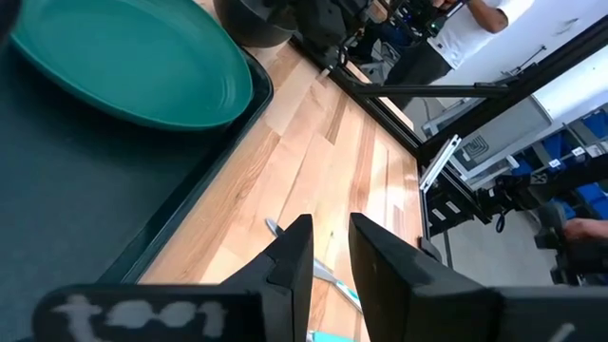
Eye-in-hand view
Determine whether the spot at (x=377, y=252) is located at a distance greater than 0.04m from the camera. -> yes
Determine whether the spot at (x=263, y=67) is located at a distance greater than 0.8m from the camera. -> no
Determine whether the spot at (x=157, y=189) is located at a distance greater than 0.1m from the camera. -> yes
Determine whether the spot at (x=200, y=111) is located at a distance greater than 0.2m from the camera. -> yes
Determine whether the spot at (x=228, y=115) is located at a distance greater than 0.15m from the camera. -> yes
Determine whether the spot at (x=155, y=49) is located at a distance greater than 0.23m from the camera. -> yes
